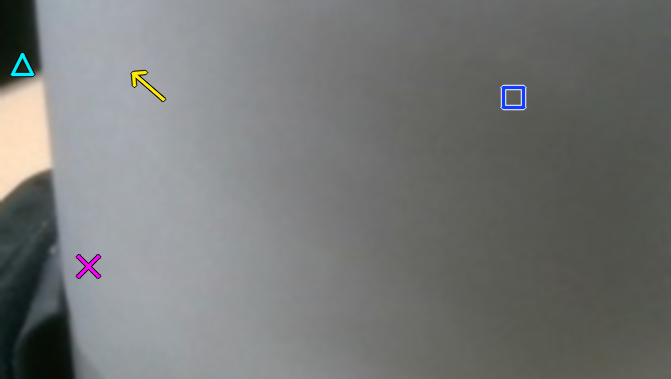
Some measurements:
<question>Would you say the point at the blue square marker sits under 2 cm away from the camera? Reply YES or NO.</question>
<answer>NO</answer>
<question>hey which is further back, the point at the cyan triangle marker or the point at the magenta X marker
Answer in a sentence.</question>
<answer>Between the point at the cyan triangle marker and the point at the magenta X marker, the one lying at greater depth is the point at the cyan triangle marker.</answer>
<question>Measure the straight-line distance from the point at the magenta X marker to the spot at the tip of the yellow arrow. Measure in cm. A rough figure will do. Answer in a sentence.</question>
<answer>A string stretched from the point at the magenta X marker to the spot at the tip of the yellow arrow would measure 2 cm.</answer>
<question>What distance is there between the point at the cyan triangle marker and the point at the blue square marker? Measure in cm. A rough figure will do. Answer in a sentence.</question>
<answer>The direct distance between the point at the cyan triangle marker and the point at the blue square marker works out to 79 cm.</answer>
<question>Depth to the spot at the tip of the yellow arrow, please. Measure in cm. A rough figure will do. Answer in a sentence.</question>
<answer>The distance from the camera to the spot at the tip of the yellow arrow is 5 cm.</answer>
